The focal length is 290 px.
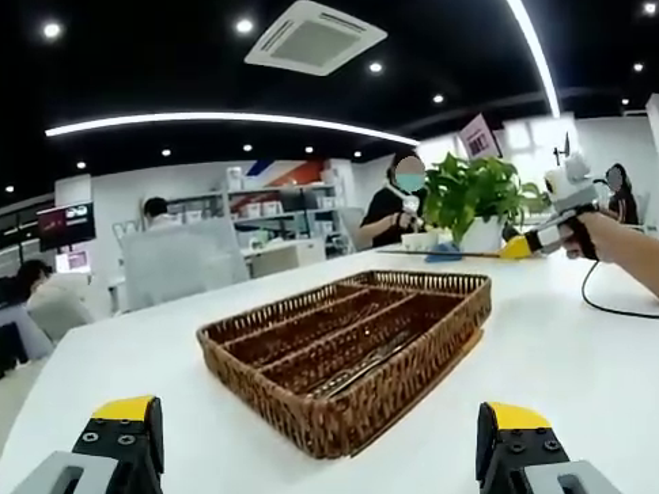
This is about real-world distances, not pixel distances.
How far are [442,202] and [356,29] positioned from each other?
1.982 metres

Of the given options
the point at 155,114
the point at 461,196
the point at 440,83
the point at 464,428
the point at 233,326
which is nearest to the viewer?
the point at 464,428

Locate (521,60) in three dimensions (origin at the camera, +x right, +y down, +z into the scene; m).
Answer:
(2.374, -2.380, 2.424)

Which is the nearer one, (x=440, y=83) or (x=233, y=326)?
(x=233, y=326)

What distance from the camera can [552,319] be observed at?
0.292 meters

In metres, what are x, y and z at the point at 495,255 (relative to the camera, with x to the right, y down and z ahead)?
(0.481, 0.019, 0.739)

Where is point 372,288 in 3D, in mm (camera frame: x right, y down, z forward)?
(68, 65, 445)

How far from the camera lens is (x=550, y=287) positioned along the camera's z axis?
41.0 centimetres

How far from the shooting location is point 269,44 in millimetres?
1948

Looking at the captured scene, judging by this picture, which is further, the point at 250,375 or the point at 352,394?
the point at 250,375

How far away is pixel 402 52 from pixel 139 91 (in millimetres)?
2965

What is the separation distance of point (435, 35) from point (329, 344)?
323.5 centimetres

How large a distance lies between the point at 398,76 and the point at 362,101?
79.0 centimetres

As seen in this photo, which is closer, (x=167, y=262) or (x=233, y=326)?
(x=233, y=326)

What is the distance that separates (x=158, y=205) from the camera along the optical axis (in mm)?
2082

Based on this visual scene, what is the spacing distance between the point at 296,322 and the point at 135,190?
5274mm

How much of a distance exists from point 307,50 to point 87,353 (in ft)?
8.669

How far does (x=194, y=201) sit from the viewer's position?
491.9 cm

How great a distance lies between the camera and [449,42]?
92.80 inches

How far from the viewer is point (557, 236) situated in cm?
29.6

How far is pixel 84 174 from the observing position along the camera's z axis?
3598 mm

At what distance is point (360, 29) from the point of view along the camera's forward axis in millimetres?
1846

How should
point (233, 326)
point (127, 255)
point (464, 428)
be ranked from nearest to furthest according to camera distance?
point (464, 428) < point (233, 326) < point (127, 255)
